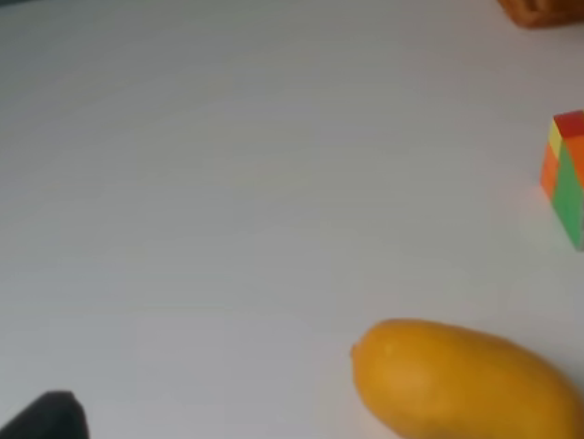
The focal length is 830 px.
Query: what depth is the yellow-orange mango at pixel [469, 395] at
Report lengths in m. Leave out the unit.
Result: 0.377
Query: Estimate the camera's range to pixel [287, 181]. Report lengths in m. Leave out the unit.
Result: 0.525
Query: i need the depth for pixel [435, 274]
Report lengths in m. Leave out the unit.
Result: 0.473
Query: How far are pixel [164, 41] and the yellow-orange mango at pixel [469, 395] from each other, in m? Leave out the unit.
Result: 0.364
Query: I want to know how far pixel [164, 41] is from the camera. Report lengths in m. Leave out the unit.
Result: 0.617
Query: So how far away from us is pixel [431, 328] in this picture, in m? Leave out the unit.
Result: 0.401
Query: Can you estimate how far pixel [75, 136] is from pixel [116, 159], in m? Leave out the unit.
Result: 0.039
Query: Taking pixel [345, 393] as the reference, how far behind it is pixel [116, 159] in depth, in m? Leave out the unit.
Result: 0.115
